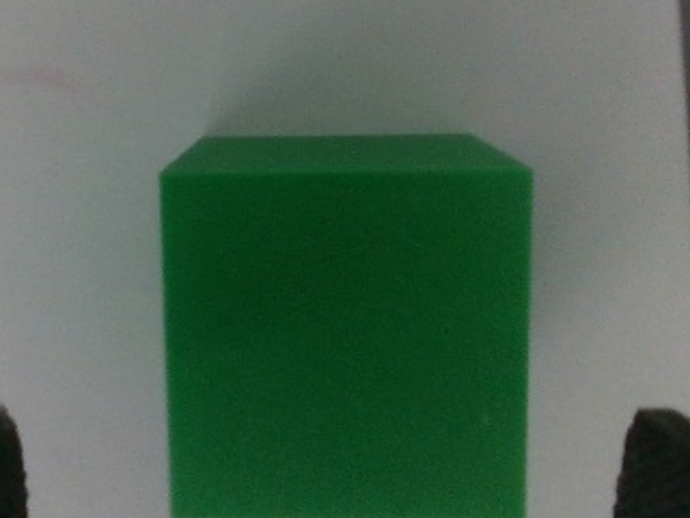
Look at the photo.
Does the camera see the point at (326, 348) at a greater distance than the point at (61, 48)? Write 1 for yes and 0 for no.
0
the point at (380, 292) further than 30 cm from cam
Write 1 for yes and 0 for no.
0
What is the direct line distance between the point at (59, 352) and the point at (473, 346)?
About 8.8 cm
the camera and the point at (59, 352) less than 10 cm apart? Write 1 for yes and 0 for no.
0
